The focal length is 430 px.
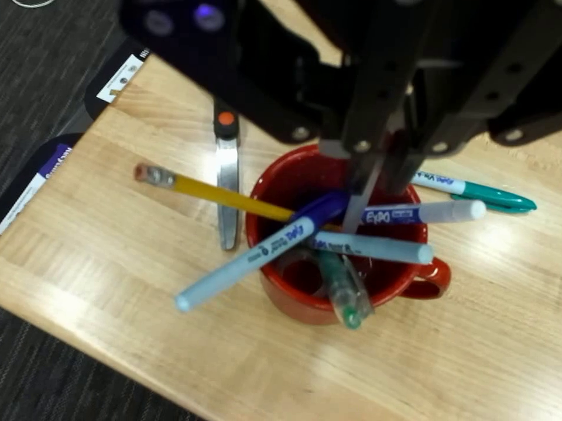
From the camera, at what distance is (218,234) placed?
0.982 feet

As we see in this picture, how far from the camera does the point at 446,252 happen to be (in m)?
0.299

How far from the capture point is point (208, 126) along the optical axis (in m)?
0.327

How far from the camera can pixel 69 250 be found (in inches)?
11.22

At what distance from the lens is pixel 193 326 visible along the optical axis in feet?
0.899

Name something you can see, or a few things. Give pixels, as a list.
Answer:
- red mug (301,304)
- thin pale pen (358,210)
- yellow pencil (236,200)
- teal-capped marker (493,196)

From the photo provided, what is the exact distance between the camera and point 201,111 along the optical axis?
0.331 meters

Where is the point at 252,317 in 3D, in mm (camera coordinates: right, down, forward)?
(-19, 69, 276)

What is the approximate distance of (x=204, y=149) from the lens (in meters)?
0.320

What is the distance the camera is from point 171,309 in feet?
0.913
